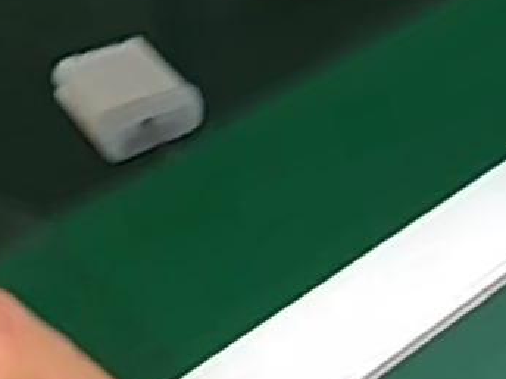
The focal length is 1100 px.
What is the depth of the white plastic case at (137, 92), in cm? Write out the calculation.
Opposite edges: (73, 123), (183, 76)
Actual size ≈ 4.9 cm
Size in the image = sqrt((183 - 73)^2 + (123 - 76)^2) = 120 px
Depth = focal length * actual size / size in the image = 1100 * 4.9 / 120 = 44.9 cm
